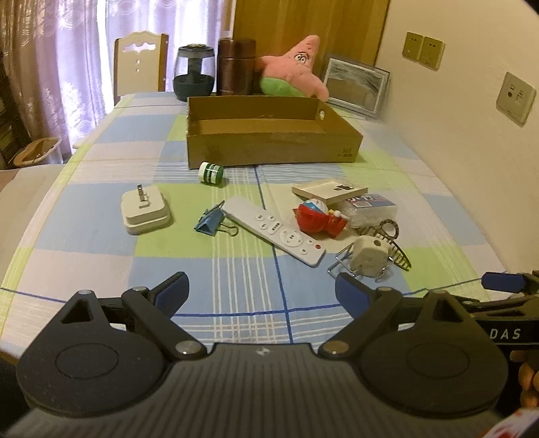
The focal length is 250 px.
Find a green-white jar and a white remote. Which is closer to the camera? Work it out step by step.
Green-white jar: pixel (211, 174), depth: about 37.7 cm
White remote: pixel (274, 231), depth: about 31.5 cm
Compare the depths: 31.5 < 37.7
Answer: white remote
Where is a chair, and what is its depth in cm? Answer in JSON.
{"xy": [140, 63], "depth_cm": 106.3}
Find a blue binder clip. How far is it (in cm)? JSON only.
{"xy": [211, 224], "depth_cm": 31.6}
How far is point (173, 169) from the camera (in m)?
0.411
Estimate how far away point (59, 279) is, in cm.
22.6
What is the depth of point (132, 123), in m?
0.522
